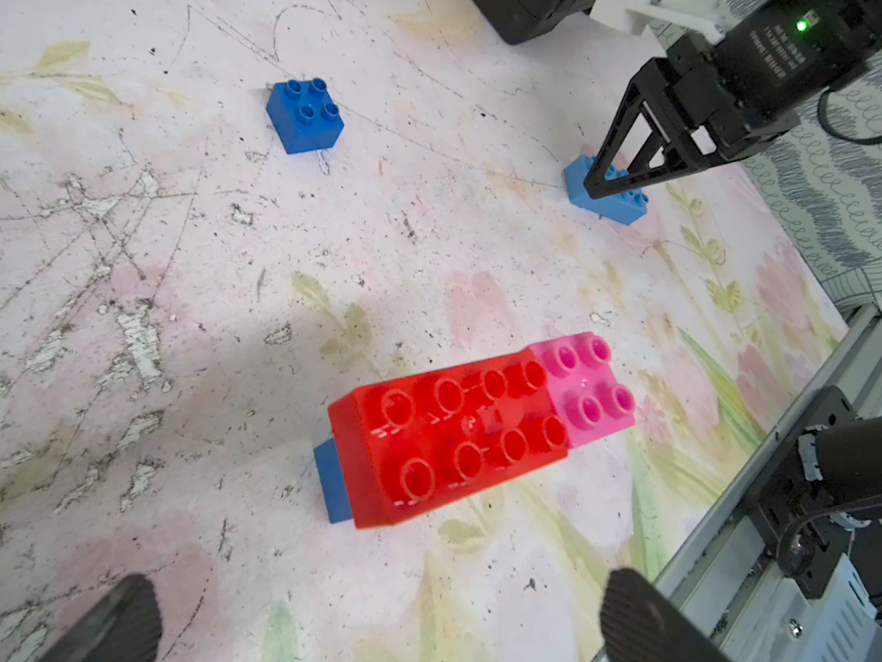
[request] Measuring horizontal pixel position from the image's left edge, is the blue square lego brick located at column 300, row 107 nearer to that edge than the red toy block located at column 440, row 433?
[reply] Yes
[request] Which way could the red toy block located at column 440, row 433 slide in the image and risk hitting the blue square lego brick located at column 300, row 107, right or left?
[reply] Left
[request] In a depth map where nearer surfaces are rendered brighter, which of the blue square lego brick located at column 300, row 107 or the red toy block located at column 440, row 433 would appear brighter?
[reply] The red toy block
